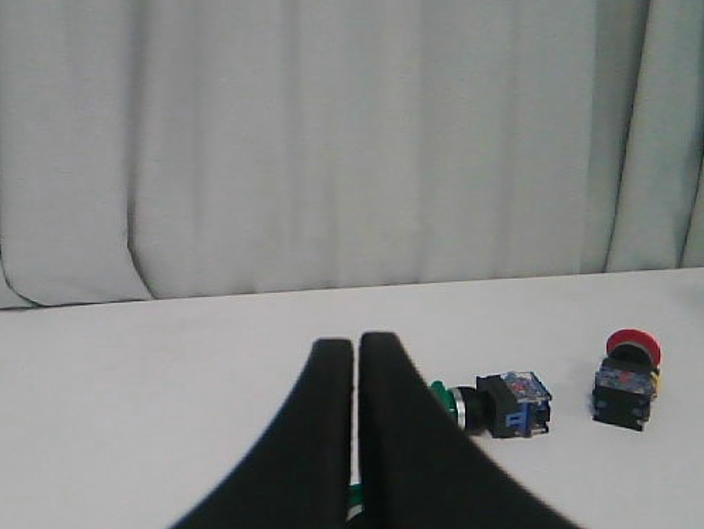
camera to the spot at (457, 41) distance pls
approx. 59.0 centimeters
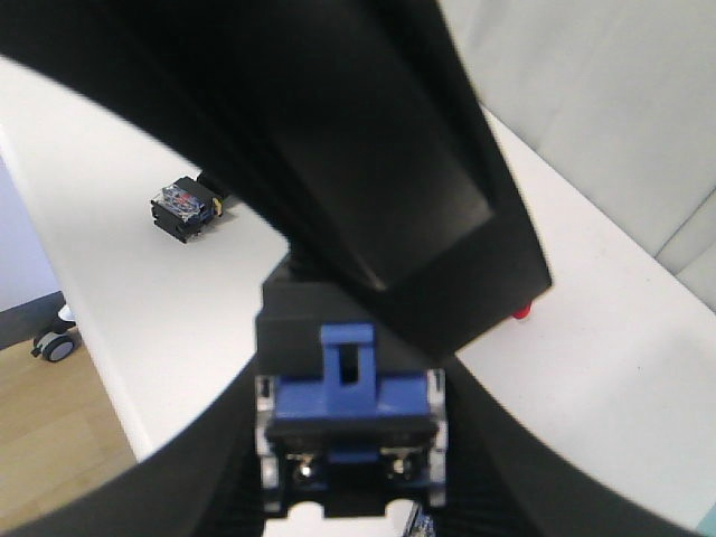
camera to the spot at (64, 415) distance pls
approx. 104.2 centimeters
